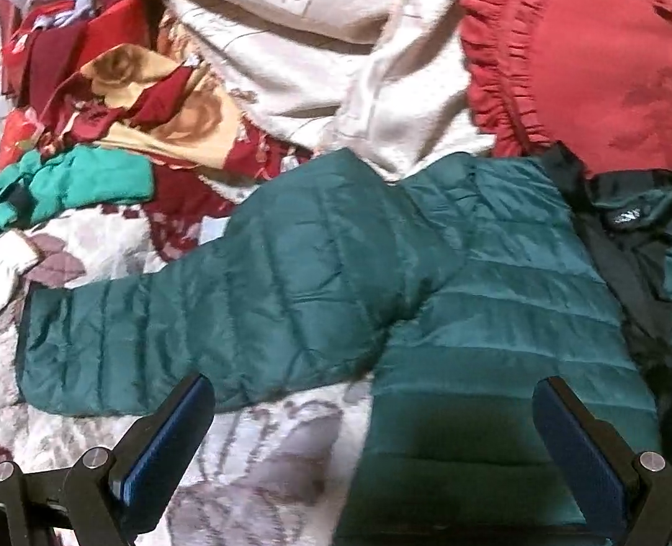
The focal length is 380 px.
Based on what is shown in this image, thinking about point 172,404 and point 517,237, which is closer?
point 172,404

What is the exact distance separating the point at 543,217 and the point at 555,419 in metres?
0.30

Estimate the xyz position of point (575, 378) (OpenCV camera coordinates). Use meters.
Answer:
(0.169, 0.076, 0.227)

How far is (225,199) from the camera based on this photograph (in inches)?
20.40

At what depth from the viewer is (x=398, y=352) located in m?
0.26

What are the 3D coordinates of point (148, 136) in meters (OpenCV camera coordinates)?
(-0.272, -0.193, 0.478)

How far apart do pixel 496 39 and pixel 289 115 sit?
0.924ft

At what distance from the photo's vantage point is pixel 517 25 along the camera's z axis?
284 millimetres

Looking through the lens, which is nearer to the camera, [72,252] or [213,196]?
[72,252]

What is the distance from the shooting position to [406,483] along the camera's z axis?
0.598 ft

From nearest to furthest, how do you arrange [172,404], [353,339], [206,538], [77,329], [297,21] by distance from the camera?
1. [172,404]
2. [206,538]
3. [353,339]
4. [77,329]
5. [297,21]

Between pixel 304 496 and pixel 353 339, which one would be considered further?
pixel 353 339

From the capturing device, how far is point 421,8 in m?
0.35

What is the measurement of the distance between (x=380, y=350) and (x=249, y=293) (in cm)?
9.8

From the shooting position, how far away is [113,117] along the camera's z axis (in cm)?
47.5

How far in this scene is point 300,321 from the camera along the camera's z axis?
0.802 feet

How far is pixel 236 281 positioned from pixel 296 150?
27.6 cm

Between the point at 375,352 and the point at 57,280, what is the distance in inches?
13.24

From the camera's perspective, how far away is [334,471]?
0.21 meters

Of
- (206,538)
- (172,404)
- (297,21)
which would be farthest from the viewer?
(297,21)

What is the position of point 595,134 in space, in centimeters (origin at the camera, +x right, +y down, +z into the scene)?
(25.1, -13.9, 29.4)

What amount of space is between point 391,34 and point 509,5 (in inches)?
5.55

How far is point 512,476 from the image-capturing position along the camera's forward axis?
0.580 ft
